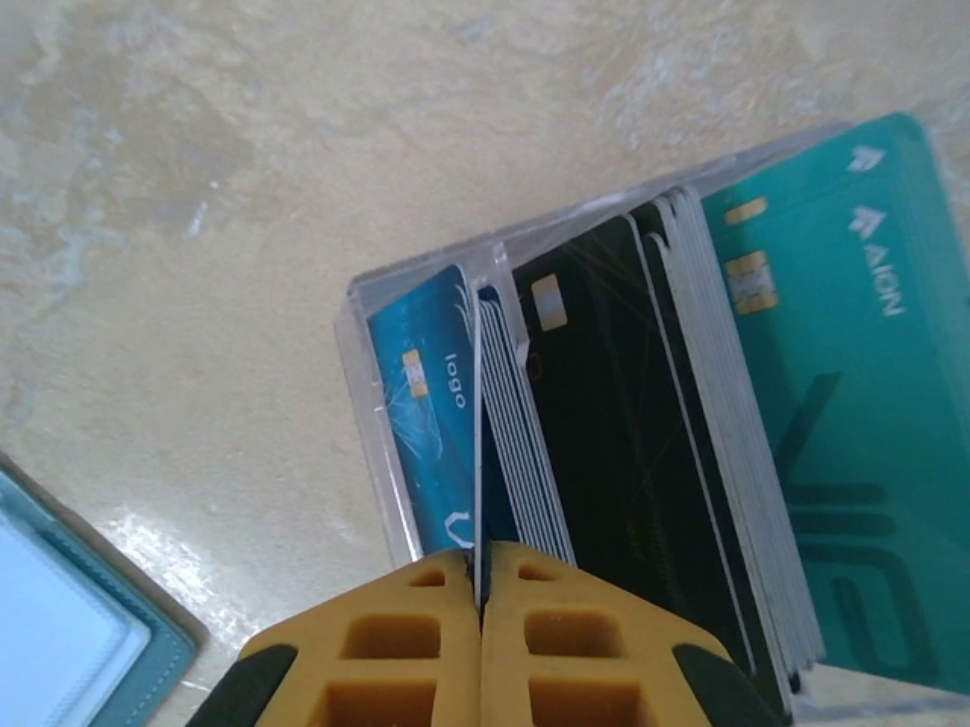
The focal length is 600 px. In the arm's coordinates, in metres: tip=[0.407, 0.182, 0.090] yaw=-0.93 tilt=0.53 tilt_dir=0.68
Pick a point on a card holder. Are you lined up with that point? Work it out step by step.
Card holder: pixel (61, 636)
Where the gripper would land: (495, 497)
Offset right in the picture ≈ -0.125 m
Offset up in the picture ≈ -0.040 m
Picture right, in the arm's axes = (cos(yaw), sin(yaw)) = (cos(-0.93), sin(-0.93)) = (0.598, -0.802)
Picture up, in the arm's axes = (-sin(yaw), cos(yaw)) = (0.802, 0.598)
Move = offset right × picture right + offset up × picture up = -0.125 × (0.598, -0.802) + (-0.040) × (0.802, 0.598) = (-0.107, 0.076) m
New position = tip + move = (0.407, 0.182) + (-0.107, 0.076) = (0.300, 0.258) m
Length of the move = √((-0.107)² + 0.076²) = 0.131 m
Lined up (within 0.02 m)? 0.131 ≥ 0.02, so no
